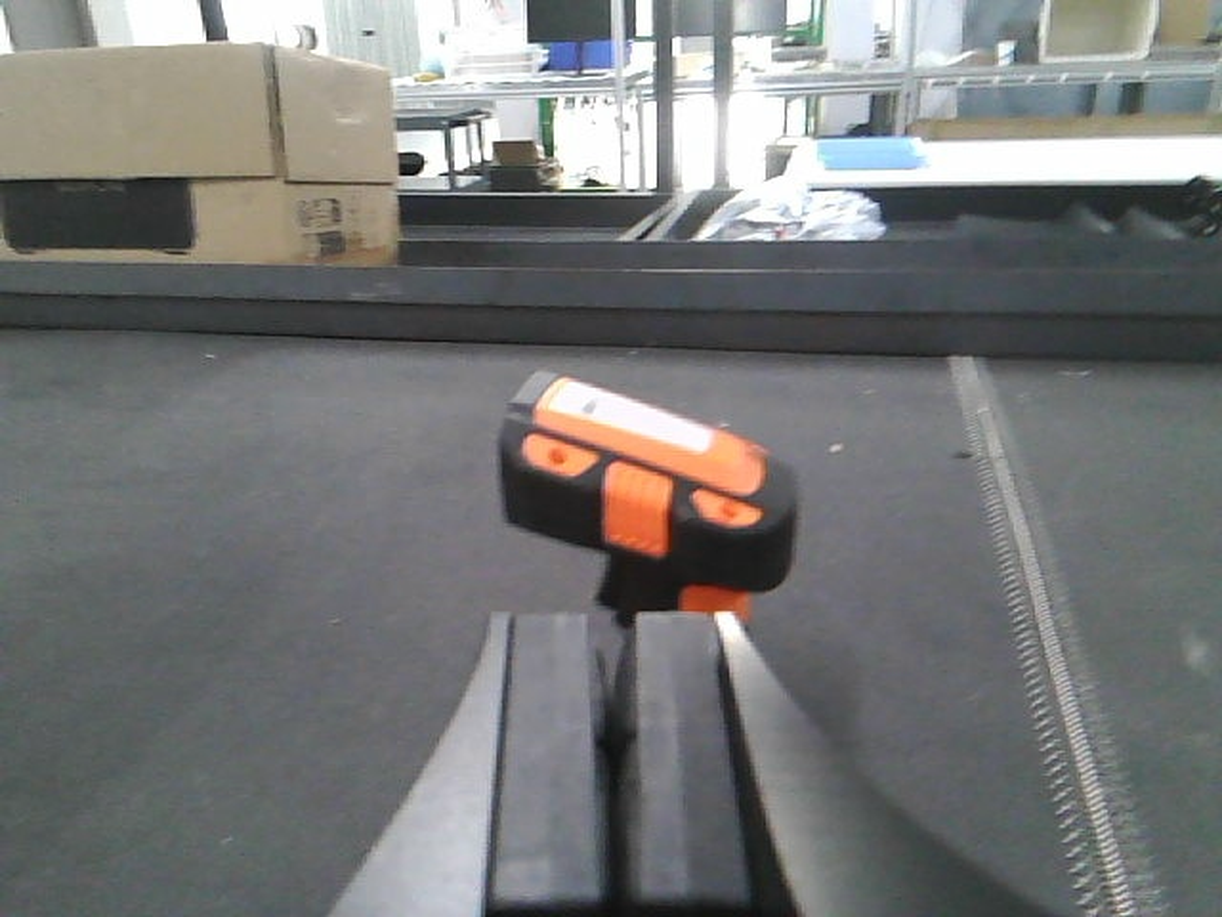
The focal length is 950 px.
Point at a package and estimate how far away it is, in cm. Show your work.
Position in the image: (249, 153)
Edge pixels: (199, 44), (199, 260)
Apparent size = 260 − 44 = 216 px
True size ≈ 22.1 cm
Distance = focal length × true size / apparent size = 950 × 22.1 / 216 = 97.2 cm
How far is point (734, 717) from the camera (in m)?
0.10
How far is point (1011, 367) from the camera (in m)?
0.83
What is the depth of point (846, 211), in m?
1.58
